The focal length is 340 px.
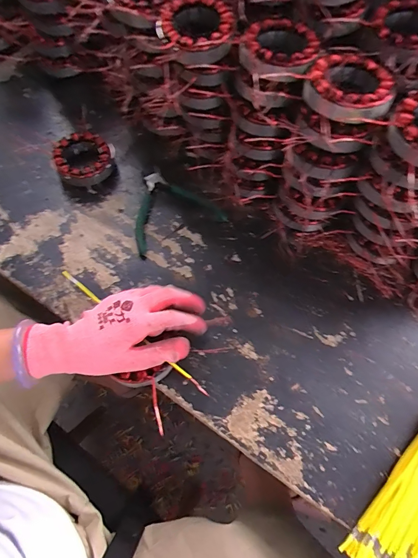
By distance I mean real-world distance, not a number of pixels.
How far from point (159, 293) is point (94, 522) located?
1.001ft

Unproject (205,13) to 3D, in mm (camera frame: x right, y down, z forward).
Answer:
(-4, -313, 400)

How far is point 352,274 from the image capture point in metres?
0.454

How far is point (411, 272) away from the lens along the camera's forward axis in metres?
0.437

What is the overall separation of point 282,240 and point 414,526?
0.334m

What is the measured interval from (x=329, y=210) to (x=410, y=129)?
131mm

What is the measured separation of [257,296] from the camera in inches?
17.50

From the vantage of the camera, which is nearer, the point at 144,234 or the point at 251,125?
the point at 251,125

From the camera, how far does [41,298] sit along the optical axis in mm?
436

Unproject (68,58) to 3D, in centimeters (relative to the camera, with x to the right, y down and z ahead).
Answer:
(-24.8, -38.8, 59.9)

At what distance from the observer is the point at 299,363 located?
0.406 m

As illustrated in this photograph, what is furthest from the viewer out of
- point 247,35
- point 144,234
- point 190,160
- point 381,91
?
point 190,160

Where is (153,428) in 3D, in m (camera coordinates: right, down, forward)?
(-0.147, 0.390, 0.890)

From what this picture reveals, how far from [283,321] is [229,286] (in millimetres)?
82

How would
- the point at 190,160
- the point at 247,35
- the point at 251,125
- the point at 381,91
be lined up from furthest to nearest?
the point at 190,160 → the point at 251,125 → the point at 247,35 → the point at 381,91

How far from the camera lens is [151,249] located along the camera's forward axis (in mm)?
470

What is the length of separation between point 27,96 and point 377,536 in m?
0.798

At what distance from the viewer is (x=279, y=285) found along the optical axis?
1.473 feet

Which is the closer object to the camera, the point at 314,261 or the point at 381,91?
the point at 381,91

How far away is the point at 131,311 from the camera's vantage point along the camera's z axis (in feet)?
1.123

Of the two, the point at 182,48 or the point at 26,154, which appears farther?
the point at 26,154

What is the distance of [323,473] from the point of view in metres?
0.355

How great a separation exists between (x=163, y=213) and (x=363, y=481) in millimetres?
410
